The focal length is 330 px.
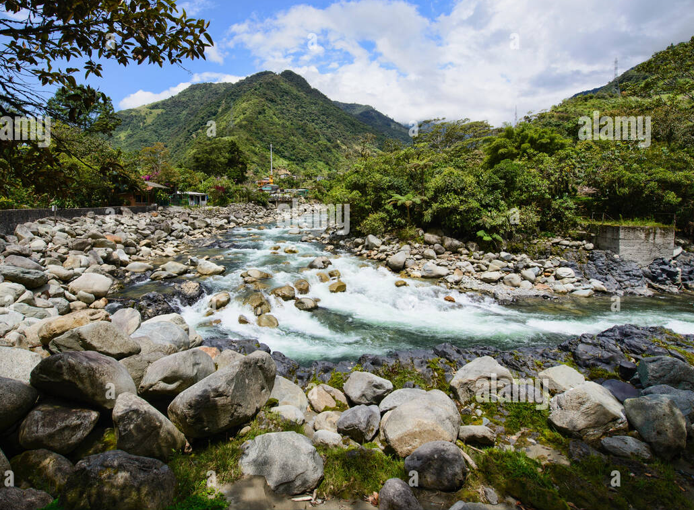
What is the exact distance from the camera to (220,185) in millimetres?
37185

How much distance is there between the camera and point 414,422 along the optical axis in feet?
14.1

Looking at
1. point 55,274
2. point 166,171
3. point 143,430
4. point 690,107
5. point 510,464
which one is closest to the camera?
point 143,430

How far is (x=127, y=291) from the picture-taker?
34.6ft

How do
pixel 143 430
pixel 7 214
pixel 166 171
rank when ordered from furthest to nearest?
pixel 166 171 → pixel 7 214 → pixel 143 430

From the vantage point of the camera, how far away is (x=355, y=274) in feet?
44.5

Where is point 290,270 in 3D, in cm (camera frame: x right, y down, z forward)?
(-250, 66, 1376)

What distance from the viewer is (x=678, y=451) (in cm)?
436

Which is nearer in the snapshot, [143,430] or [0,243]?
[143,430]

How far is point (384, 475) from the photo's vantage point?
3.67m

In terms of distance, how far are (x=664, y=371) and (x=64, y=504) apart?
796 cm

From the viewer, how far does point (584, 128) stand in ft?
82.5

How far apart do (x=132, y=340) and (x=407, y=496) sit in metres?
4.18

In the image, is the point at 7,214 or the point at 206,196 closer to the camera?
the point at 7,214

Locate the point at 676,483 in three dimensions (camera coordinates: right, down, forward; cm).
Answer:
(347, 243, 398)

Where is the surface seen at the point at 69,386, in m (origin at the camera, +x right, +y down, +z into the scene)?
(-3.08, 1.45, 3.36)

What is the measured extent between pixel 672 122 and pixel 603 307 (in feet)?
51.2

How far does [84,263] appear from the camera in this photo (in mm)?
10994

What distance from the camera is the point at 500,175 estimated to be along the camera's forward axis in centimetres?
1670

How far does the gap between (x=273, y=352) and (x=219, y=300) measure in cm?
342

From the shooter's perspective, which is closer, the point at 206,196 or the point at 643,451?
the point at 643,451

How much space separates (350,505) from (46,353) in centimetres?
496

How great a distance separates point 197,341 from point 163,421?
3.53 meters
